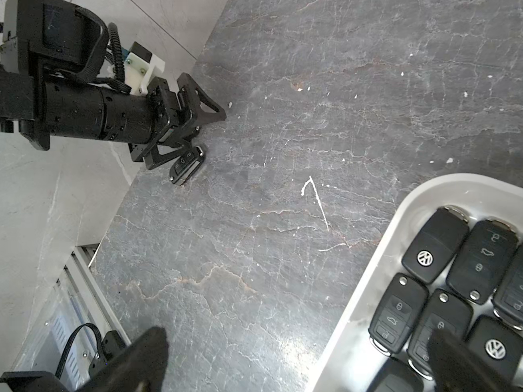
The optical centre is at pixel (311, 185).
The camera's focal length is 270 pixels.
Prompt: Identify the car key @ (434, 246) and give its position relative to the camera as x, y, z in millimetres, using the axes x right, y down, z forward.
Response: 120, 51, 241

